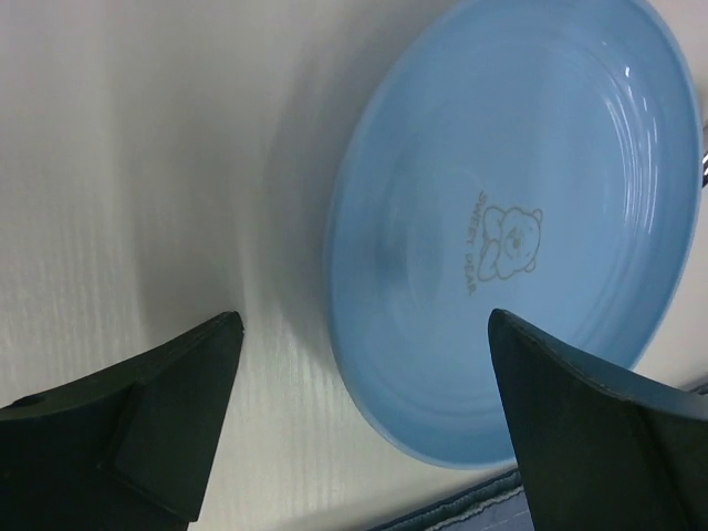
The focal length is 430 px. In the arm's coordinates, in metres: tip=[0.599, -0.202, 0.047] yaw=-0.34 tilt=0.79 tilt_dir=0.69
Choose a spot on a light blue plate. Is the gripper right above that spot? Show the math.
Light blue plate: at (520, 176)
Going straight down, the gripper lands at: (350, 313)
Gap right in the picture ≈ 0.083 m
Gap up in the picture ≈ 0.048 m
Picture right, in the arm's axes = (cos(yaw), sin(yaw)) = (cos(-0.34), sin(-0.34)) = (0.943, -0.333)
Picture up, in the arm's axes = (-sin(yaw), cos(yaw)) = (0.333, 0.943)
Move = gap right × picture right + gap up × picture up = 0.083 × (0.943, -0.333) + 0.048 × (0.333, 0.943) = (0.094, 0.018) m
Target = tip + move = (0.599, -0.202) + (0.094, 0.018) = (0.693, -0.184) m
Length of the move = √(0.094² + 0.018²) = 0.096 m
Lined up (within 0.02 m)? 0.096 ≥ 0.02, so no
